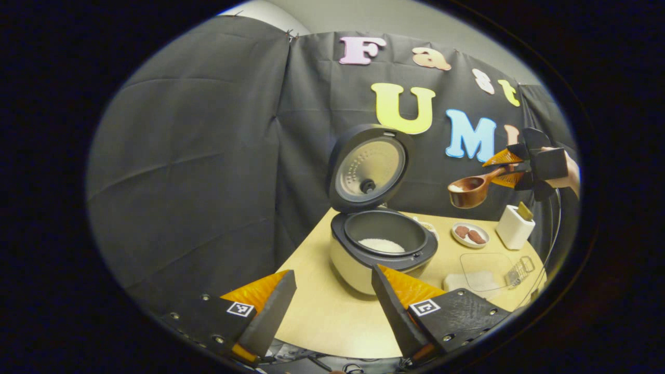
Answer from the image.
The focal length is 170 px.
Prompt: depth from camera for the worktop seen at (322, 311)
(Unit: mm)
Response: About 305mm.

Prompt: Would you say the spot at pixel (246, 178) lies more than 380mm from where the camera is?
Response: Yes.

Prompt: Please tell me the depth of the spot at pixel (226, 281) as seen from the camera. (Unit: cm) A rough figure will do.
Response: About 62cm.

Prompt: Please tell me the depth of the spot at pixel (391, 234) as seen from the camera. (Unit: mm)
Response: About 499mm.

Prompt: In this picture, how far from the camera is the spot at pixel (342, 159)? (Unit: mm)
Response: About 369mm.

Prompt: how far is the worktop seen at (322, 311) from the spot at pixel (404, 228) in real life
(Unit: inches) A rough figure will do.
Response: About 14in.

